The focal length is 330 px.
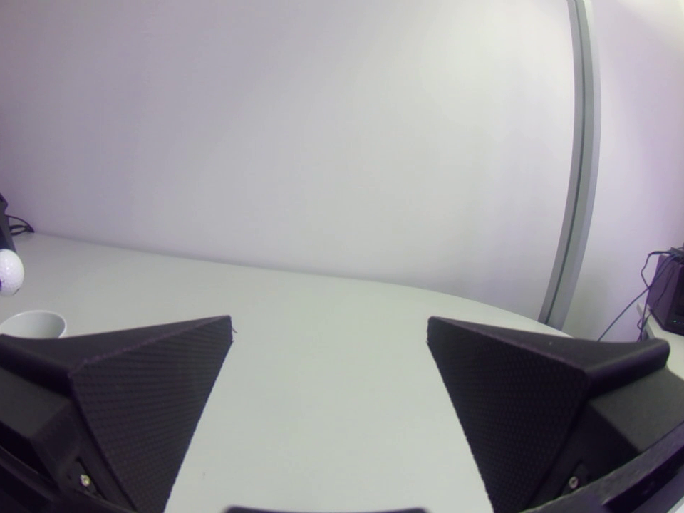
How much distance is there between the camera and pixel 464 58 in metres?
0.65

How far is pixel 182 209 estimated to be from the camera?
0.73 metres

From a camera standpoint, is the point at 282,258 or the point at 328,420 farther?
the point at 282,258

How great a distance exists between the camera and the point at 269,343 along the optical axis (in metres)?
0.45

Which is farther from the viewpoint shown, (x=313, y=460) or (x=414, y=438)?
(x=414, y=438)

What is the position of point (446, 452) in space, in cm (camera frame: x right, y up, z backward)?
(10.5, -19.8, -27.3)

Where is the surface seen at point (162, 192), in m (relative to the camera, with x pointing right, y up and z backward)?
(-0.444, 0.155, -0.713)

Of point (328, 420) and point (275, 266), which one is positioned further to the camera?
point (275, 266)

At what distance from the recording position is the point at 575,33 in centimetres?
47.3

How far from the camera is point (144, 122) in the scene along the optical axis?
0.66m

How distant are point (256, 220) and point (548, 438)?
2.462 feet

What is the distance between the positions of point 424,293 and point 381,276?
0.12m

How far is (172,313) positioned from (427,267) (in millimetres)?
594

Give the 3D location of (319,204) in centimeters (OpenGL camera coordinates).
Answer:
(-5.1, 11.9, -74.6)

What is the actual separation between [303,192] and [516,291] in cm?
65.4

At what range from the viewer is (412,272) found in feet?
2.65

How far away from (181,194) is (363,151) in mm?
448

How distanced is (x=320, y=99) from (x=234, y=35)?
27.2cm

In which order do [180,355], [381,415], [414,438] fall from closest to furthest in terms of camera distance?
1. [180,355]
2. [414,438]
3. [381,415]

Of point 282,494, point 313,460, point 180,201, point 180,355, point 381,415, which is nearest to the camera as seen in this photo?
point 180,355

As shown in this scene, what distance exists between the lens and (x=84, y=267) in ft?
1.88

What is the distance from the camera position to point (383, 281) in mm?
808

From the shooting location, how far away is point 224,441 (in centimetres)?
25.6
